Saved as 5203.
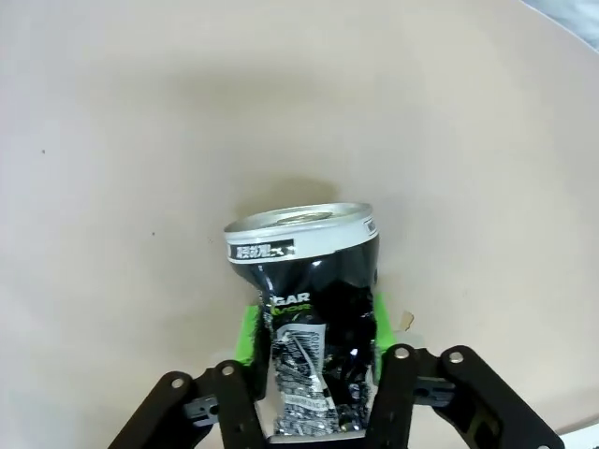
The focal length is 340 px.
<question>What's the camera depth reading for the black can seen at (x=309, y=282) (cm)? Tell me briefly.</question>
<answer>10.5 centimeters, roughly.</answer>
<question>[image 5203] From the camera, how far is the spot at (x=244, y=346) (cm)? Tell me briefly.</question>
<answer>It's 11.6 centimeters away.</answer>
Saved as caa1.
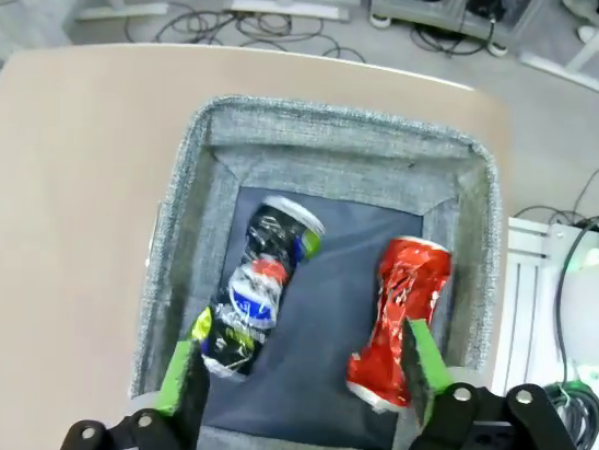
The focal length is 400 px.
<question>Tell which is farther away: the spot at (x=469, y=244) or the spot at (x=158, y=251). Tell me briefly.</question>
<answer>It's the spot at (x=469, y=244).</answer>
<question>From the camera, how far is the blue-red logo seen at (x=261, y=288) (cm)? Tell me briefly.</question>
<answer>About 27.1 centimeters from the camera.</answer>
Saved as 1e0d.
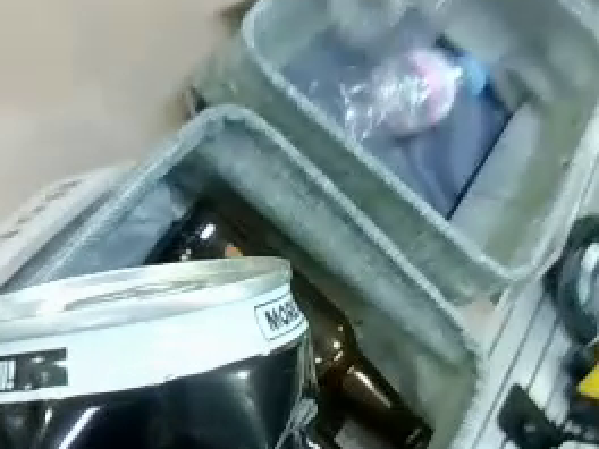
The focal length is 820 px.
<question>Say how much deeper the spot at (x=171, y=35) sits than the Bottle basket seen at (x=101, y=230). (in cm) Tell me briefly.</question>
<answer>Approximately 17.0 centimeters.</answer>
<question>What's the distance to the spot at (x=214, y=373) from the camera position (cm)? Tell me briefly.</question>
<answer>Somewhere near 10.4 centimeters.</answer>
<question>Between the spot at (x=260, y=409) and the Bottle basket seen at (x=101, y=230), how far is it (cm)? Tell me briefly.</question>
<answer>I'd say 27.3 centimeters.</answer>
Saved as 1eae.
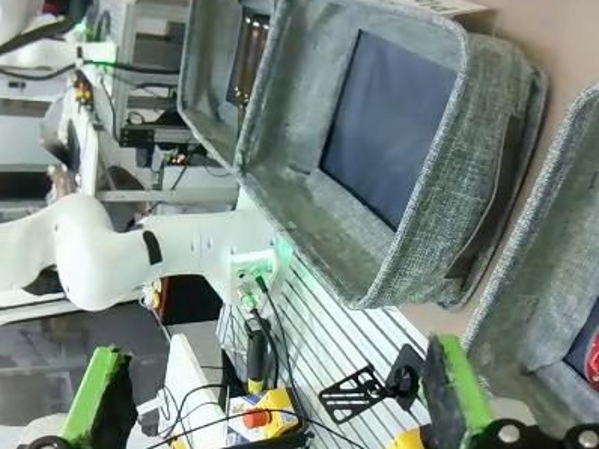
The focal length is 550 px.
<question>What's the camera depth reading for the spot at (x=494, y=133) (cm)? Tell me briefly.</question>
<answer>Looks like 35.6 centimeters.</answer>
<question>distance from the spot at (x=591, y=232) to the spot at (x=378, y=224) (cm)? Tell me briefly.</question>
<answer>I'd say 22.9 centimeters.</answer>
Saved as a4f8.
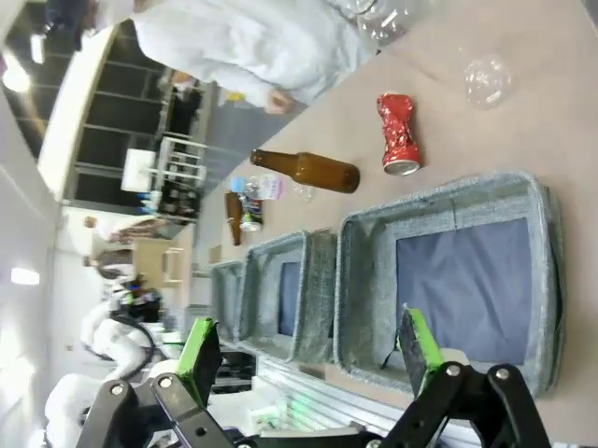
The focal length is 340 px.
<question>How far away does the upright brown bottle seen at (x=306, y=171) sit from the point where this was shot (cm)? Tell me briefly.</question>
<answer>Its depth is about 53.6 centimeters.</answer>
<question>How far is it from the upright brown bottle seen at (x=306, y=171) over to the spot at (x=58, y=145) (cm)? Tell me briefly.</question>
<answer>~493.3 centimeters</answer>
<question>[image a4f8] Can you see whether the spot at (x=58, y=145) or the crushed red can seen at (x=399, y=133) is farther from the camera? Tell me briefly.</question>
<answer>The spot at (x=58, y=145) sits farther back.</answer>
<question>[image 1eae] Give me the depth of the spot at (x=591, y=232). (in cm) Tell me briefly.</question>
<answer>Approximately 33.6 centimeters.</answer>
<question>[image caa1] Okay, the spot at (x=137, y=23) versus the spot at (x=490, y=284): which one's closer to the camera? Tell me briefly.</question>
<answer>The spot at (x=490, y=284) is closer to the camera.</answer>
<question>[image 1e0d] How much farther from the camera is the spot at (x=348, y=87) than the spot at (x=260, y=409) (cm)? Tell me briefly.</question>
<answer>By about 48.9 centimeters.</answer>
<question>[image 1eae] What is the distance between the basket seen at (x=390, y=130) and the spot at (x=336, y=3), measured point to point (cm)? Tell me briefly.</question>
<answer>13.5 centimeters</answer>
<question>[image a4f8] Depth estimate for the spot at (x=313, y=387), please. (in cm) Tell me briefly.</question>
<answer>Its depth is about 85.2 centimeters.</answer>
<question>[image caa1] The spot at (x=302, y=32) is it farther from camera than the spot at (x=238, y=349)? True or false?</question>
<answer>True</answer>
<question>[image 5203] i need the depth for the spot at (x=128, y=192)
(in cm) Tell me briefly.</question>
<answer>13.8 centimeters or so.</answer>
